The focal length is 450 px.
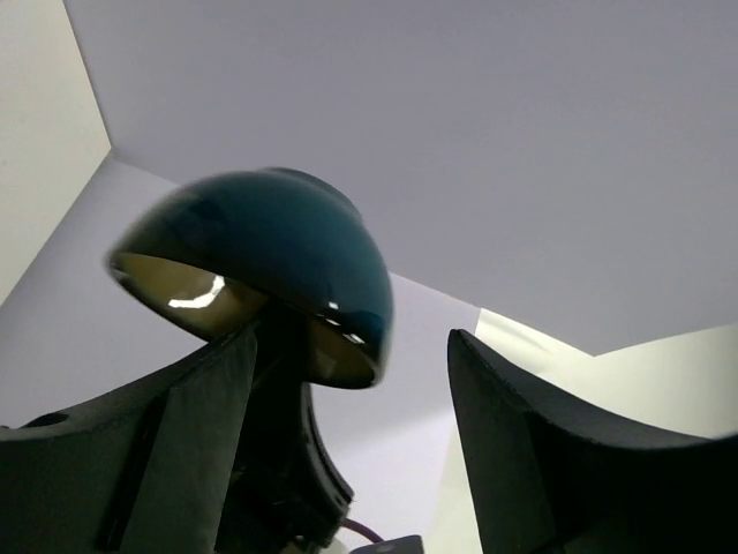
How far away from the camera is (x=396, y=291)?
1.045 meters

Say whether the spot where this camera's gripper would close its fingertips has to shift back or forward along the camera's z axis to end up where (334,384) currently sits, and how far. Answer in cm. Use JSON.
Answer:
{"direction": "forward", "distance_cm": 9.4}

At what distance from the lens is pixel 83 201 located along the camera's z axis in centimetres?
89.2

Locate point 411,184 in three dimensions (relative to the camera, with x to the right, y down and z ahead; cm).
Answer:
(7.3, -16.0, 75.4)

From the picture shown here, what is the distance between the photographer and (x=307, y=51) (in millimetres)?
573

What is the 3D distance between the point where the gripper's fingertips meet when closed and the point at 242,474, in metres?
0.105

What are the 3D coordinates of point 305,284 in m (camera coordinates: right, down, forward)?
(-0.023, 0.002, 0.170)

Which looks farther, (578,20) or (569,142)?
(569,142)

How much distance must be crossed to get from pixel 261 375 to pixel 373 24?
1.470 feet

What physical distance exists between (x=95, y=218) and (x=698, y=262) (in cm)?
109.3

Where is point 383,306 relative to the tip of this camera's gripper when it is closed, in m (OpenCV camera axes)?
(0.013, -0.006, 0.051)

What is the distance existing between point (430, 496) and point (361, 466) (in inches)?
6.37

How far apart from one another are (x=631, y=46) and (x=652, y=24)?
0.026 metres

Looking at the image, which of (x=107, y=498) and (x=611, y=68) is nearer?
(x=107, y=498)

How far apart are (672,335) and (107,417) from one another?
1112 mm

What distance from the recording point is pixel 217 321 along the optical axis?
239 mm

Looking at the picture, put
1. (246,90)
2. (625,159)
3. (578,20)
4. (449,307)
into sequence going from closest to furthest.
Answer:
1. (578,20)
2. (625,159)
3. (246,90)
4. (449,307)

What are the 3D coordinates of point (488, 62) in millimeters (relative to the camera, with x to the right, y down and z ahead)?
(140, -251, 519)

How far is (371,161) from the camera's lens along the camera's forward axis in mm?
730

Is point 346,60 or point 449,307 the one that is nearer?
point 346,60

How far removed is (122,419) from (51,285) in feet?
3.041

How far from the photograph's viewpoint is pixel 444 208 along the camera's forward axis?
78.8 cm

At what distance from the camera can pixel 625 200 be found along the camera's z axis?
2.136 ft

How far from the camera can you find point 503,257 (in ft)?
2.868

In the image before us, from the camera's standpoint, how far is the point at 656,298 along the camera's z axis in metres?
0.843

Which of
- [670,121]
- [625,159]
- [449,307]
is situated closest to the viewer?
[670,121]

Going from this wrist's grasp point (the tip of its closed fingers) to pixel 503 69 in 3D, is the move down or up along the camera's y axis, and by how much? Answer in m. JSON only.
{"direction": "up", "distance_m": 0.262}
